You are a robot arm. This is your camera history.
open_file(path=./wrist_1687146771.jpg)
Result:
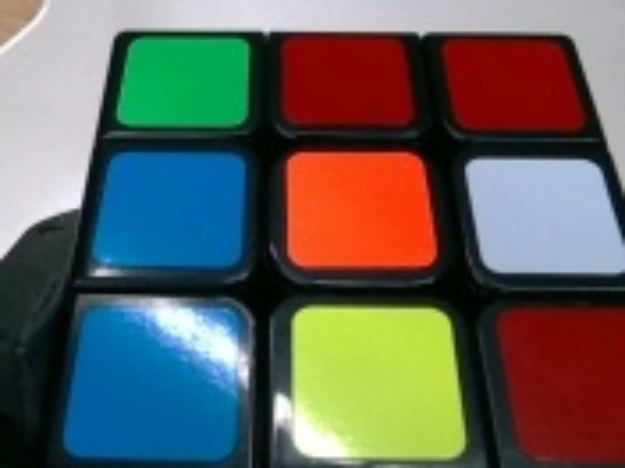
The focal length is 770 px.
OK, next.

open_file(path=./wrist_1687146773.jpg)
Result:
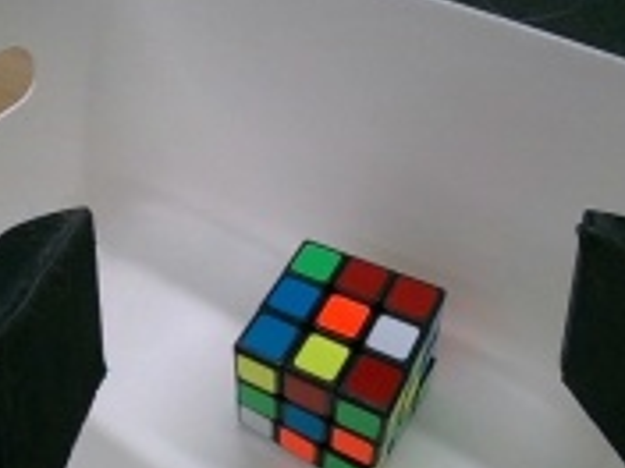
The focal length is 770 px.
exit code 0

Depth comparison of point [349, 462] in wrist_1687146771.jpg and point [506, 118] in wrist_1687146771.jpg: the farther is point [506, 118] in wrist_1687146771.jpg.
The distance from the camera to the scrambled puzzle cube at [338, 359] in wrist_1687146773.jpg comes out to 25.5 cm.
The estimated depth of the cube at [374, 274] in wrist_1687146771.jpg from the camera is 8.3 cm.
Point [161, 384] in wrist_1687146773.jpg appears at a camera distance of 31.7 cm.
